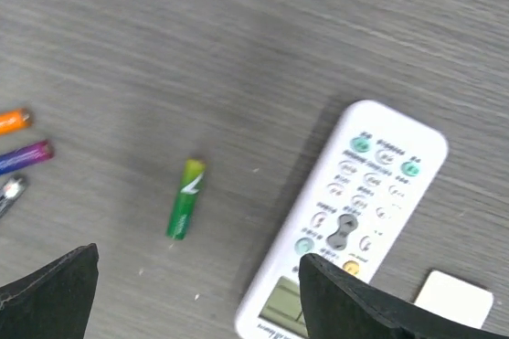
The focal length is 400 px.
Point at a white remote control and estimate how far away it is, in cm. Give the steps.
Pixel: (383, 154)
Opposite edges: (292, 208), (383, 258)
Apparent size = √((383 - 292)² + (258 - 208)²) = 104 px
True size ≈ 4.9 cm
Depth = focal length × true size / apparent size = 400 × 4.9 / 104 = 18.8 cm
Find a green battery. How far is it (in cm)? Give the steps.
Pixel: (192, 177)
Opposite edges: (175, 238), (197, 160)
Apparent size = √((197 - 175)² + (238 - 160)²) = 81 px
True size ≈ 4.3 cm
Depth = focal length × true size / apparent size = 400 × 4.3 / 81 = 21.2 cm
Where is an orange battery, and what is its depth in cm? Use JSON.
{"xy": [12, 121], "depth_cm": 20.6}
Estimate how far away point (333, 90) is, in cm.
19.5
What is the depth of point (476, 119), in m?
0.190
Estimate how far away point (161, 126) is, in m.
0.208
